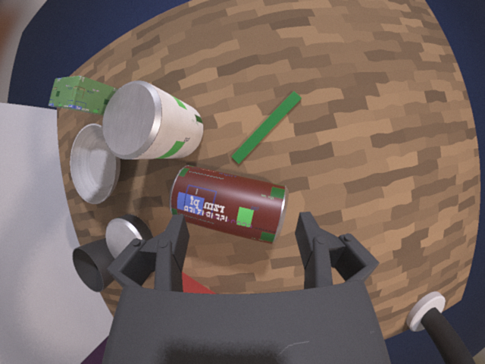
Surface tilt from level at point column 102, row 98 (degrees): 90 deg
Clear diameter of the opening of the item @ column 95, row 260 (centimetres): 8.2 centimeters
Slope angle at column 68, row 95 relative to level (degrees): 0 deg
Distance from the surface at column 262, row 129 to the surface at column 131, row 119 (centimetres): 15.0 centimeters
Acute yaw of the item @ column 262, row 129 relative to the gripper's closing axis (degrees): 45 deg
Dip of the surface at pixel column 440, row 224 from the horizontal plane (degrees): 0 deg
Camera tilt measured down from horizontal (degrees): 79 deg
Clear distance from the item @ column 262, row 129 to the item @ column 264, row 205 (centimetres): 2.0 centimeters
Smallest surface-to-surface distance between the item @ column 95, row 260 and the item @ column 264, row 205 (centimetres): 16.8 centimeters
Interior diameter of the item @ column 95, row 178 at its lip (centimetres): 12.4 centimeters
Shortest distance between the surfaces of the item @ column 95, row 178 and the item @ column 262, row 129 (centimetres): 16.4 centimeters
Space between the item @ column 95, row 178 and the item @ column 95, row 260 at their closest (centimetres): 7.0 centimeters
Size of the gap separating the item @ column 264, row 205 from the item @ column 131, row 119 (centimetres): 1.7 centimeters
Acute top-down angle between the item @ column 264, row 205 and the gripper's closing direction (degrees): 12 deg
